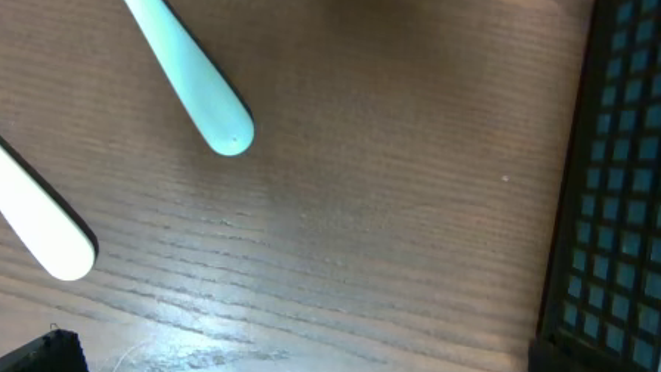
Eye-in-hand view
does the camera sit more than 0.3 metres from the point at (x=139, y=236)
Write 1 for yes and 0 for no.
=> 0
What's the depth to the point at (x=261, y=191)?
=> 0.22 metres
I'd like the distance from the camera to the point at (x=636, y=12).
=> 0.21 metres
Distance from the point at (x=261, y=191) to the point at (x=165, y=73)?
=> 0.07 metres
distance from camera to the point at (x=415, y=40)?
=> 0.23 metres
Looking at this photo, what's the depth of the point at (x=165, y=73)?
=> 0.21 metres
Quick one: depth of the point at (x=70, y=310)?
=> 0.21 metres
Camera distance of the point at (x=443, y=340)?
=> 0.24 metres
